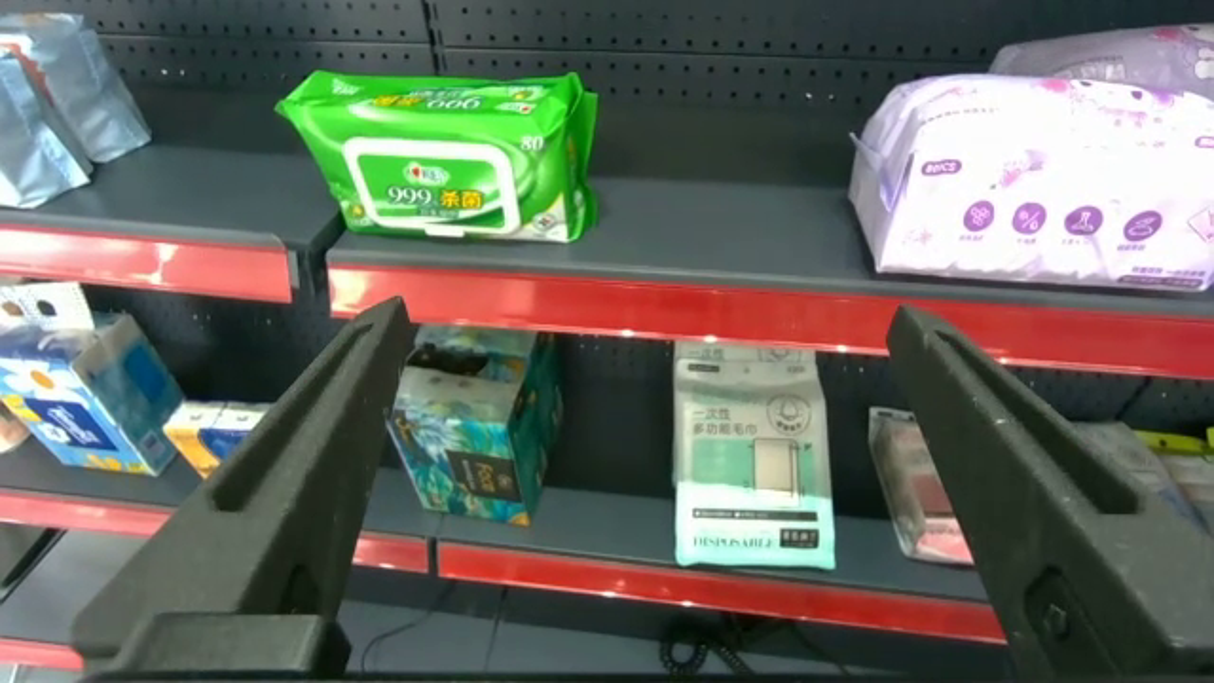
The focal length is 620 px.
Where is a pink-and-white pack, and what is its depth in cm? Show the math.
Pixel: (1034, 190)
Endpoints: (1028, 281), (1040, 78)
Apparent size = sqrt((1040 - 1028)^2 + (281 - 78)^2) = 203 px
Real size: about 12.3 cm
Distance from the camera = focal length * real size / apparent size = 620 * 12.3 / 203 = 37.6 cm
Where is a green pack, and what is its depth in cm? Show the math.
Pixel: (437, 162)
Endpoints: (313, 156), (588, 158)
Apparent size = sqrt((588 - 313)^2 + (158 - 156)^2) = 275 px
Real size: about 18.3 cm
Distance from the camera = focal length * real size / apparent size = 620 * 18.3 / 275 = 41.3 cm
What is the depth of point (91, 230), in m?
0.46
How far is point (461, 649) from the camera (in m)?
0.95
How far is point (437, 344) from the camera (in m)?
0.67
